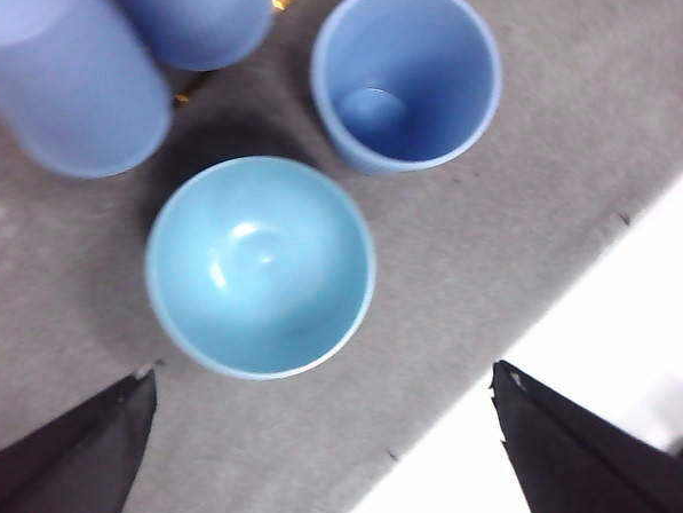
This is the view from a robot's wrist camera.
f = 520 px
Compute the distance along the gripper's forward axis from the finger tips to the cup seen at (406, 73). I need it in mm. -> 216
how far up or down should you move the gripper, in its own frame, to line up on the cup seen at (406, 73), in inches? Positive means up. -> +2.5
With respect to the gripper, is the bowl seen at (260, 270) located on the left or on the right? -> left
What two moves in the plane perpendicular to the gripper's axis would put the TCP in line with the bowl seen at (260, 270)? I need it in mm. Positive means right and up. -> (-42, -53)
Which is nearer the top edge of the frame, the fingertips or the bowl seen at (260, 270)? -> the bowl seen at (260, 270)
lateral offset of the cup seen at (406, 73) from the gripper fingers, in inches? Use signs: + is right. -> +1.8
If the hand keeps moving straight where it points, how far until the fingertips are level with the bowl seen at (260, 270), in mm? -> 197
